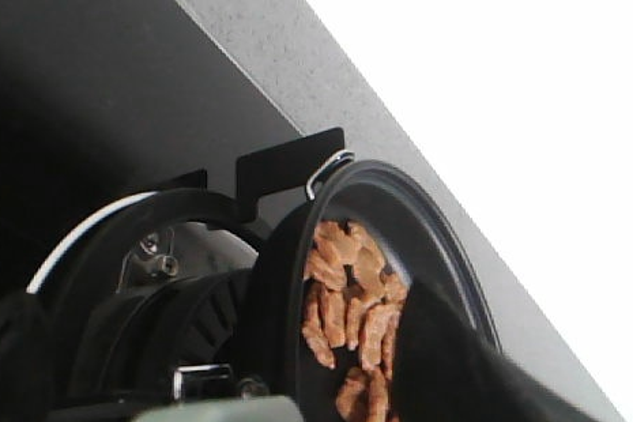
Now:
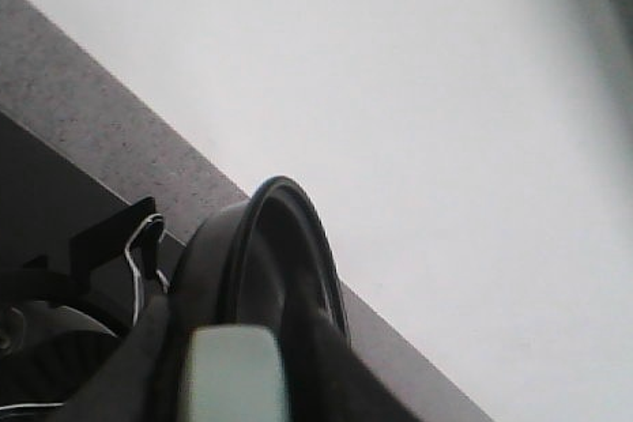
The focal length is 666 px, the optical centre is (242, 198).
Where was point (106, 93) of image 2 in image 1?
out of view
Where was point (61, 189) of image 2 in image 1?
[226, 97]
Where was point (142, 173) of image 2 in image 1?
[300, 84]
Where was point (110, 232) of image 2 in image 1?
[289, 161]
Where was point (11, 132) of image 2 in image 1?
[184, 27]
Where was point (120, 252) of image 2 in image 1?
[300, 184]
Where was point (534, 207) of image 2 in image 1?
out of view
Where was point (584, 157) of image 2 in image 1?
out of view
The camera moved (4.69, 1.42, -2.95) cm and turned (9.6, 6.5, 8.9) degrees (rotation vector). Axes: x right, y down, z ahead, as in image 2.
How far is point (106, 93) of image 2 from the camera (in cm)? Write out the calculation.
Same point in image 1: out of view, so can't triangulate
Depth ≈ 42.8 cm
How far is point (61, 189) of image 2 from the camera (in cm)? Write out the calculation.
Same point in image 1: (226, 97)
Lens distortion: small
With the camera's turn undone = (226, 97) rotated by (-9.6, -6.5, -8.9) degrees = (144, 218)
Parallax in x = 144 - 61 = 83 px
Pixels from centre = 144 - 242 = -98 px
Depth = (focal length × move right - pixels from centre × move ahead) / parallax = (666 × 4.69 - (-98) × (-2.95)) / 83 = (3123.54 - 289.1) / 83 = 2834.44 / 83 = 34.1 cm
